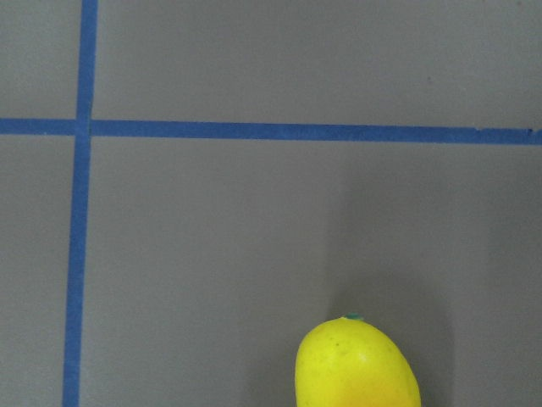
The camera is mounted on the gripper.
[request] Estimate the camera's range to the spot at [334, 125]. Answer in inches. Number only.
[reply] 9.3
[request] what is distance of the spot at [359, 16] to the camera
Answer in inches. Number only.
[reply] 9.4
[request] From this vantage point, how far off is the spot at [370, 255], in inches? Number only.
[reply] 9.3
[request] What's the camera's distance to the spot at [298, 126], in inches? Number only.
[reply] 9.4
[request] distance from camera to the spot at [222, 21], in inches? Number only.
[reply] 9.5
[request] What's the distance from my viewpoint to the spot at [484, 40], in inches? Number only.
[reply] 9.3
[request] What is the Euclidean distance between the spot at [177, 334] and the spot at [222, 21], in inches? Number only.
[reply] 7.6
